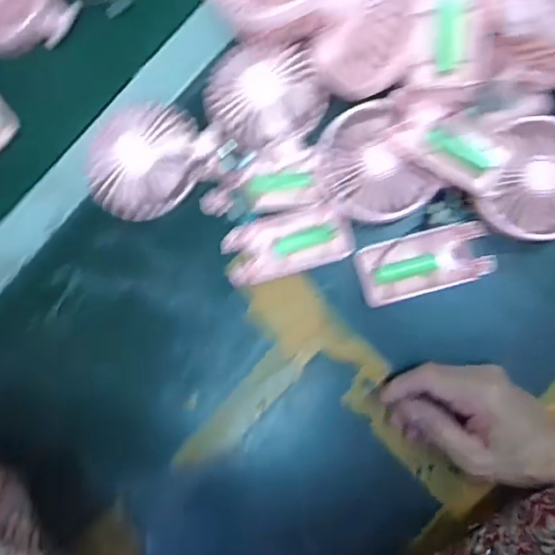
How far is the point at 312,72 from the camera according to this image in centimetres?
39.7

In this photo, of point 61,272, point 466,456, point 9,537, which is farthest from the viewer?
point 61,272

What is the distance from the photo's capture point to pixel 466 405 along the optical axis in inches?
14.40

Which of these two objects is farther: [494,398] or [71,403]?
[71,403]

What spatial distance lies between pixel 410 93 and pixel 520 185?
0.326ft

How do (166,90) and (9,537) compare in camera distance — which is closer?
(9,537)

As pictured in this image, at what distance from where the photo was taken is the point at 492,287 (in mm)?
415

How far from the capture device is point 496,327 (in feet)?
1.36

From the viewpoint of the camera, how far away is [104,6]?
443 mm

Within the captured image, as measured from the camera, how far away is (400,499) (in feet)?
1.38

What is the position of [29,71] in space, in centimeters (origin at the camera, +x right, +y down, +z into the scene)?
(-21.3, -17.7, 44.9)

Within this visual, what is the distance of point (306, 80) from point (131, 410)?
29.8 centimetres

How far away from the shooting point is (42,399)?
1.493 ft

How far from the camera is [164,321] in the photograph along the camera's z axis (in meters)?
0.45

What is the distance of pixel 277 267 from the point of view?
0.42m

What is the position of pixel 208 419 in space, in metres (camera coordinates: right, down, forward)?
(-0.055, 0.110, 0.444)

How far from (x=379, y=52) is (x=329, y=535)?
0.35 metres

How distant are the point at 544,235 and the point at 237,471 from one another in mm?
290

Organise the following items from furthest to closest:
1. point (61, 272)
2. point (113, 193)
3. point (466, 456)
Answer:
point (61, 272)
point (113, 193)
point (466, 456)

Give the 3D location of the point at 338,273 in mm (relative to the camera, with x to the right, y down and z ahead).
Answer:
(47, -4, 423)

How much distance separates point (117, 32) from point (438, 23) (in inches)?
10.92

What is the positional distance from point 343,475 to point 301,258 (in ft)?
0.55
